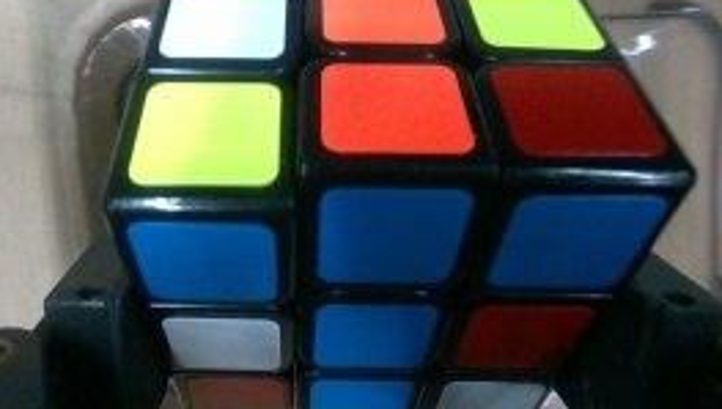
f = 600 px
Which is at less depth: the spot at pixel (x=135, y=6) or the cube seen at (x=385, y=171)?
cube seen at (x=385, y=171)
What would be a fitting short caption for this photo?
Scrambled puzzle cube between black grippers
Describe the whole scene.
A scrambled puzzle cube with black edges fills most of the view, showing blue, red, orange, yellow-green and white stickers on two faces. Black gripper parts sit on either side of it near the bottom. Behind it is a pale brown surface with something clear and shiny on it.
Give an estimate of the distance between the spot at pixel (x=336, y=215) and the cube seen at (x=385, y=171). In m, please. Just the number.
0.007
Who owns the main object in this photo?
Can't tell from the photo
